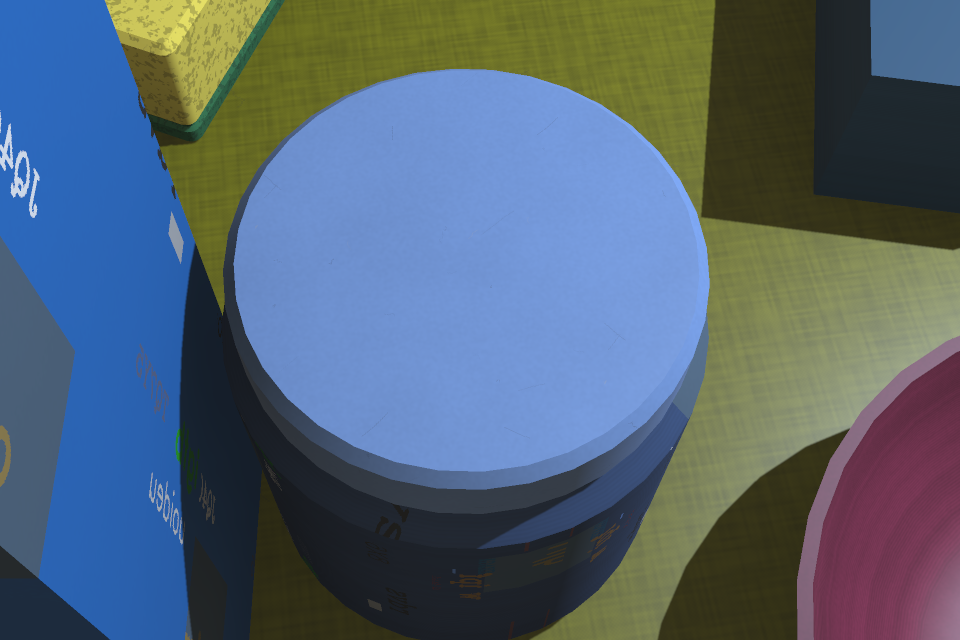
Q: ok so the jar at pixel (464, 345) and the point at (930, 407), which one is further away from the camera in this shot
A: the point at (930, 407)
B: the jar at pixel (464, 345)
A: A: the point at (930, 407)
Q: From where the camera is, is the point at (132, 598) the more distant one compared to the point at (349, 10)?
A: Yes
B: No
A: B: No
Q: From the camera's point of view, which is nearer: the point at (896, 335) or the point at (487, 10)?
A: the point at (896, 335)
B: the point at (487, 10)
A: A: the point at (896, 335)
Q: Tell me the distance from the viewpoint to the point at (453, 586).
A: 202 millimetres
B: 377 millimetres
A: A: 202 millimetres
Q: Find the distance between the point at (665, 227) and the camera.
A: 187 millimetres
B: 296 millimetres
A: A: 187 millimetres
Q: How far is the point at (349, 10) to the jar at pixel (464, 345)?
A: 182 millimetres
B: 103 millimetres
A: A: 182 millimetres
